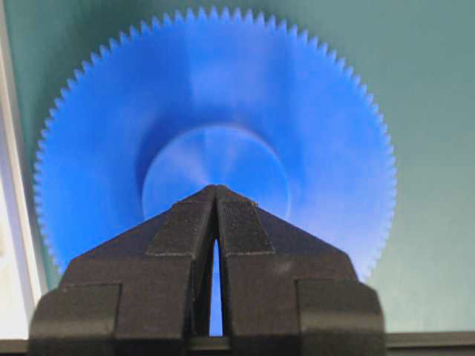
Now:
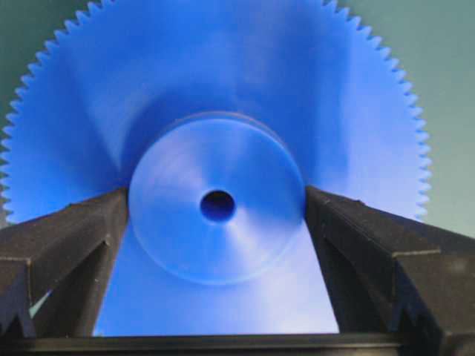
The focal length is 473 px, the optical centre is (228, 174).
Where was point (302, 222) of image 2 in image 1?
moved
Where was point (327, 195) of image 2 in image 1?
on the gripper
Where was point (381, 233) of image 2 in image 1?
on the gripper
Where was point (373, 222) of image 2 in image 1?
on the gripper
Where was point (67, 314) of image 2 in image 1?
on the gripper
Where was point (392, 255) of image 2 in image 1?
on the gripper
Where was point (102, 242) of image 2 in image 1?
on the gripper
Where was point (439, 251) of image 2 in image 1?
on the gripper
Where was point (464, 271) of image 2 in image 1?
on the gripper
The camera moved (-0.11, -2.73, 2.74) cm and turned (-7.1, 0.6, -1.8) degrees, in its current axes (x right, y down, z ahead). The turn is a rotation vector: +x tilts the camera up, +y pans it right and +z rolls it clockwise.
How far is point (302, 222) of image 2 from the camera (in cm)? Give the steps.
In image 1: it moved, so can't triangulate
Depth ≈ 16.5 cm
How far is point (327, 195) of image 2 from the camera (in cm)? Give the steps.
In image 1: it moves with the camera, so can't triangulate
Depth ≈ 14.7 cm
